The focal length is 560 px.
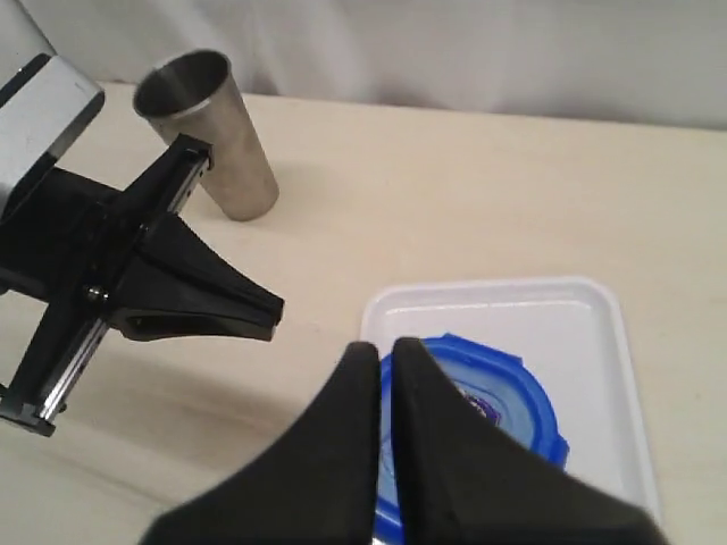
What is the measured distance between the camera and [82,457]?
0.463m

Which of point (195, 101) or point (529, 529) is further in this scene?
point (195, 101)

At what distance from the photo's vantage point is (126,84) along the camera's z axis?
801mm

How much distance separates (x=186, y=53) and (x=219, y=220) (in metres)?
0.168

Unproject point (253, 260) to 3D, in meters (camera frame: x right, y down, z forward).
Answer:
(-0.107, 0.010, 0.549)

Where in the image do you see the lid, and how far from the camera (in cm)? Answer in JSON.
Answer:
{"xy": [506, 397], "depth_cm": 22.9}

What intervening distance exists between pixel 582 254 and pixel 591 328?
0.226 feet

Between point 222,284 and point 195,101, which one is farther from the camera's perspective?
point 195,101

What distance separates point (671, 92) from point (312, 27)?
1.175 feet

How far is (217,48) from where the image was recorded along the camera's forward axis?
0.681 metres

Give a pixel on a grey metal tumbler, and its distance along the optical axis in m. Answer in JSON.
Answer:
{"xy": [210, 130], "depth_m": 0.480}

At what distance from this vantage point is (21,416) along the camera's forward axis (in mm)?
188

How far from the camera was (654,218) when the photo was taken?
0.471 meters

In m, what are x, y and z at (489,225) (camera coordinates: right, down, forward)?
(0.114, -0.023, 0.507)

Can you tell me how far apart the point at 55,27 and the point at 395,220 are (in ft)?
1.855

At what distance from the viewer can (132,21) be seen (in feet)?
2.270

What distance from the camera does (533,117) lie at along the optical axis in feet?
1.889

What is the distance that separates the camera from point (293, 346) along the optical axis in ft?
1.569

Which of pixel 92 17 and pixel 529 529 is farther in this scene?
pixel 92 17
